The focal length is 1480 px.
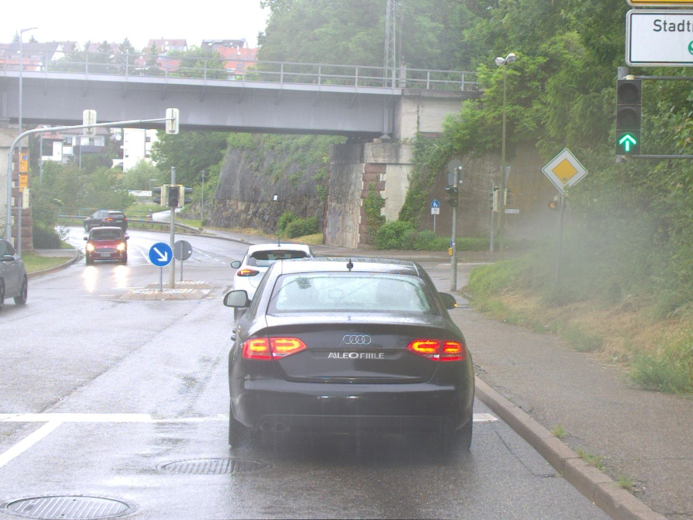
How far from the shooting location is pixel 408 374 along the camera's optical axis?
9666 mm

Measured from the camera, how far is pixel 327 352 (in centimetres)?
971

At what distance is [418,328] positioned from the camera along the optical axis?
387 inches

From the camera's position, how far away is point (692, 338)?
18.1 m

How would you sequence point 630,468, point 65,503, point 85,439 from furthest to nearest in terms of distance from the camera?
point 85,439 > point 630,468 > point 65,503

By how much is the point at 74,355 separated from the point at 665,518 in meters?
12.6

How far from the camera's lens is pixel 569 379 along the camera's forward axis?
15857mm

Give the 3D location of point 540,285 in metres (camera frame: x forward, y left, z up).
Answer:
(32.10, -4.19, -0.55)

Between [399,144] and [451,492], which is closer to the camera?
[451,492]

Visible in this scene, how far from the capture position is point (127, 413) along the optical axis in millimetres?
13163

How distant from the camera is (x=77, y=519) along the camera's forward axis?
26.7 feet

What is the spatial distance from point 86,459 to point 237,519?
8.24 feet

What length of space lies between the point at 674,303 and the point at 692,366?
4.06 meters

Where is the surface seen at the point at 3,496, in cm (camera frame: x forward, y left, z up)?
(866, 201, -137)

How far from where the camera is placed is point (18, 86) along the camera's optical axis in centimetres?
7171

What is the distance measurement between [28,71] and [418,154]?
65.0ft

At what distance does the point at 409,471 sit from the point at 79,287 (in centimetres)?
2664

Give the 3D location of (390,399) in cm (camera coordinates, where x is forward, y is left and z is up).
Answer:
(971, -29, -90)

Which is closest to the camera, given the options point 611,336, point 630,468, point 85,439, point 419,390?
point 630,468

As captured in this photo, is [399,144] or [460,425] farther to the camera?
[399,144]

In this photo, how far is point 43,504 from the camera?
8543mm

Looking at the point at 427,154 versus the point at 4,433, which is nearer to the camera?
the point at 4,433

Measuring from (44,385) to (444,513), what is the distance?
24.8 feet
